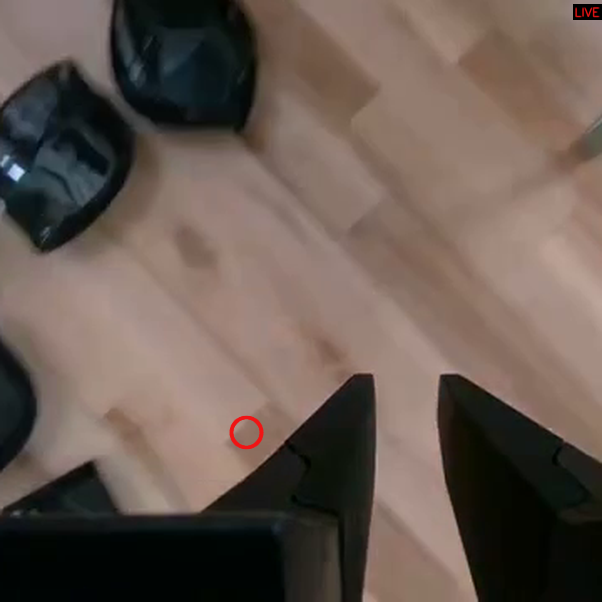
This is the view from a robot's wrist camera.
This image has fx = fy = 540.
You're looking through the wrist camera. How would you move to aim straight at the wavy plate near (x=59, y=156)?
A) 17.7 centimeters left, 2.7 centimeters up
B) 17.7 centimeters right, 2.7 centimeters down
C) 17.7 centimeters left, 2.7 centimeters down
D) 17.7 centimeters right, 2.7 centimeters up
A
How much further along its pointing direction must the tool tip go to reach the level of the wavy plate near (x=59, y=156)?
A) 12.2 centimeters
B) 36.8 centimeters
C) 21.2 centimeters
C
